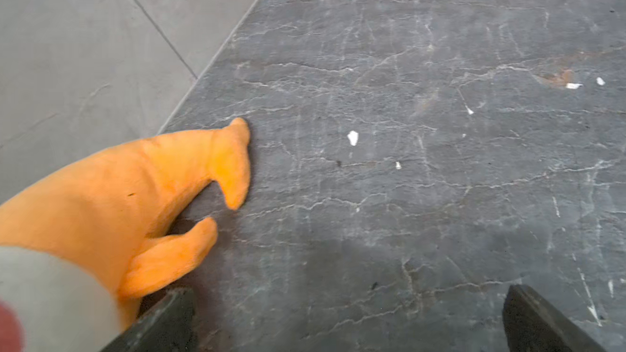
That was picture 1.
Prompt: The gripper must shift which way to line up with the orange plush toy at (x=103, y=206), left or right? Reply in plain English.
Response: From what I can see, left.

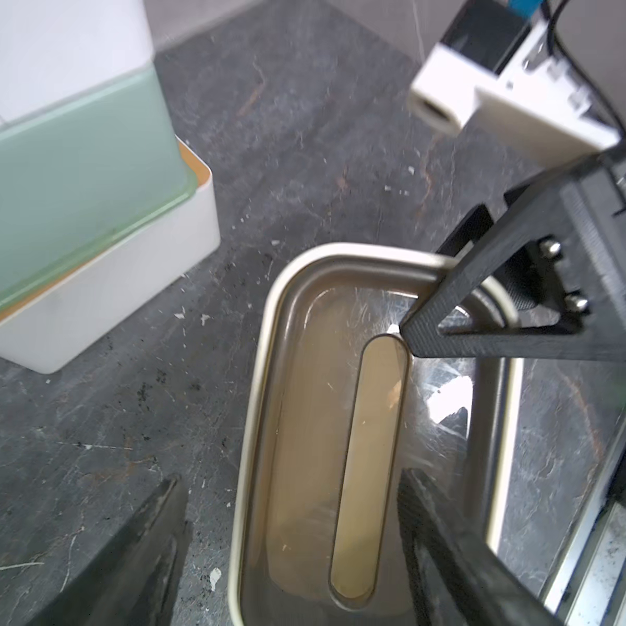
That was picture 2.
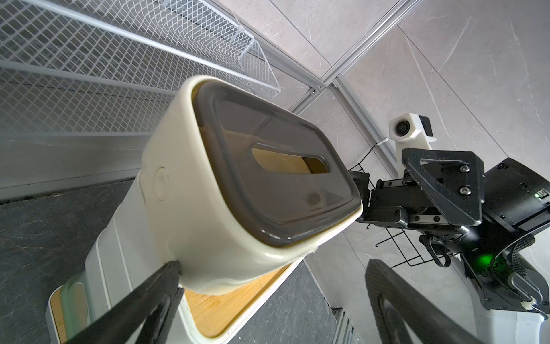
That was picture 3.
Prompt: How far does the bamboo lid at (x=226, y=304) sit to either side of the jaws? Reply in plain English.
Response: Looks like 3.2 cm to the left.

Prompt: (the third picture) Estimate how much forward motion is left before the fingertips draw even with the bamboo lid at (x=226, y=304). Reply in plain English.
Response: About 1.2 cm, forward only.

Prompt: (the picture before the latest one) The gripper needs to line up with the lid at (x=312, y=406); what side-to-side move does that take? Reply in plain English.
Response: About 0.8 cm to the right, I think.

